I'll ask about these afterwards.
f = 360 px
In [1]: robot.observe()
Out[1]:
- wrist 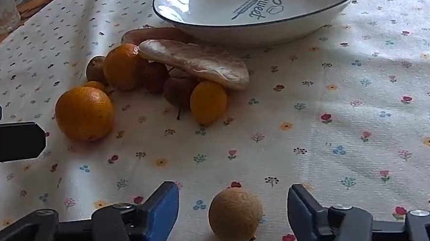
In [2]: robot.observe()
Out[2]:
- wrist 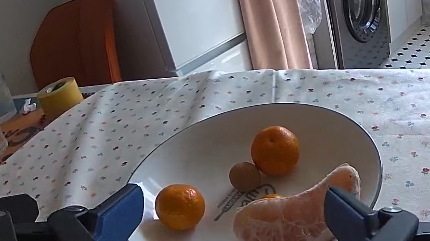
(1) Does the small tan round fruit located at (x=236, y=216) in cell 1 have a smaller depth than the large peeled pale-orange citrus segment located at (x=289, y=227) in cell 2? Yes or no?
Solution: yes
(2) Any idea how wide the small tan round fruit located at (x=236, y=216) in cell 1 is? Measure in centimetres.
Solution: around 2.5 centimetres
